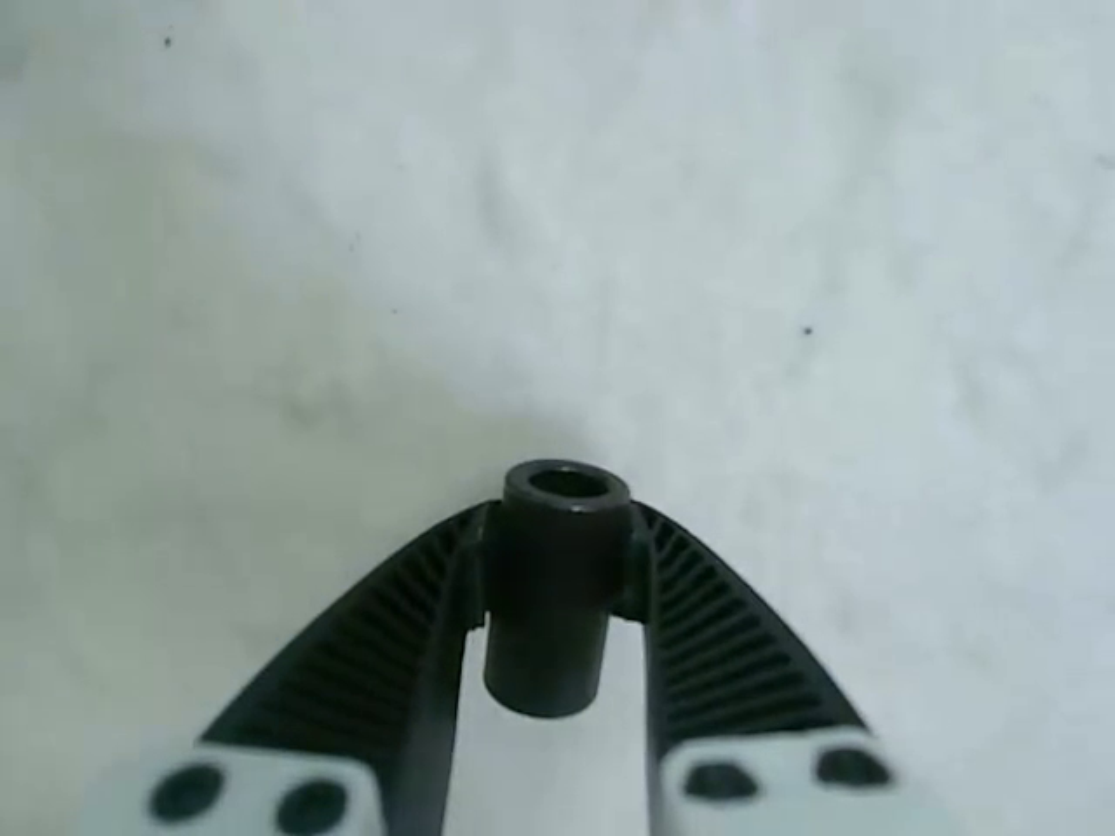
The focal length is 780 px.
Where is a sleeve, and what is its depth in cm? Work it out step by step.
Location: (554, 601)
Opposite edges: (567, 462), (567, 716)
Span in the image = 716 − 462 = 254 px
Physical span ≈ 3.9 cm
Distance = focal length × physical span / span in the image = 780 × 3.9 / 254 = 12.0 cm
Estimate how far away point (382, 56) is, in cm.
11.6
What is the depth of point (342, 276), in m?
0.124
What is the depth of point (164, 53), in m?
0.116
